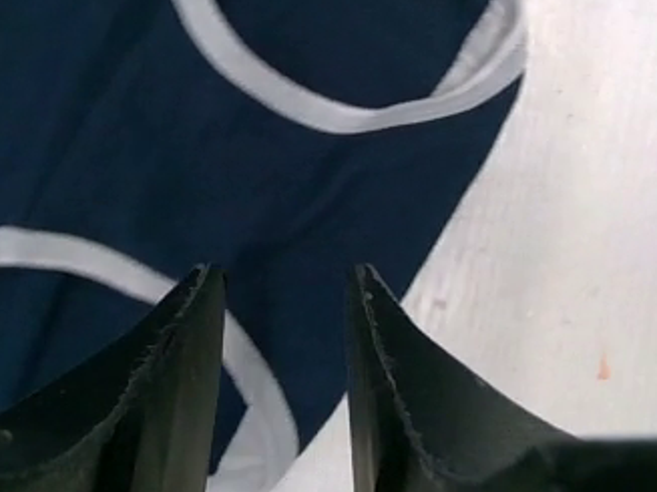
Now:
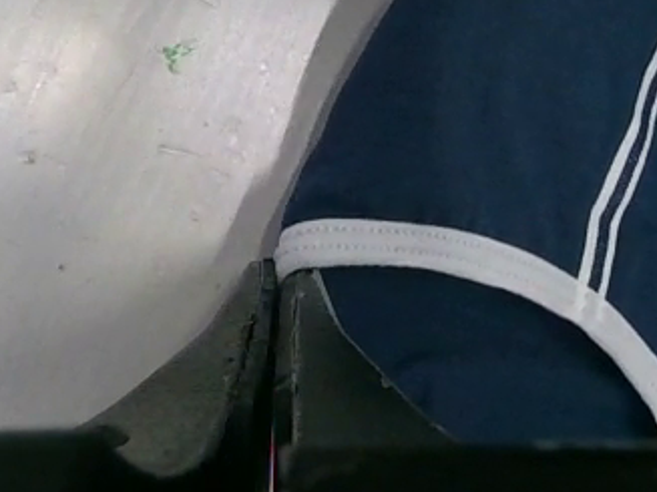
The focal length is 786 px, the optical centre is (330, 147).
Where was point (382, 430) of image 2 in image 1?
on the gripper
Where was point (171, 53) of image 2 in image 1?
out of view
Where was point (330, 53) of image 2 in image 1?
out of view
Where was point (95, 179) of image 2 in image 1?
out of view
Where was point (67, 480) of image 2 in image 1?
on the gripper
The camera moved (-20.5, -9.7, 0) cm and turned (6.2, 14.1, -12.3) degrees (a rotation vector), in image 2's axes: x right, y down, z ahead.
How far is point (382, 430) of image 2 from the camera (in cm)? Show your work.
Match in image 1: it moves with the camera, so can't triangulate
Depth by eye ~ 7.5 cm
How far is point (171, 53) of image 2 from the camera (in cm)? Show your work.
Match in image 1: out of view, so can't triangulate
Depth by eye ~ 15.2 cm
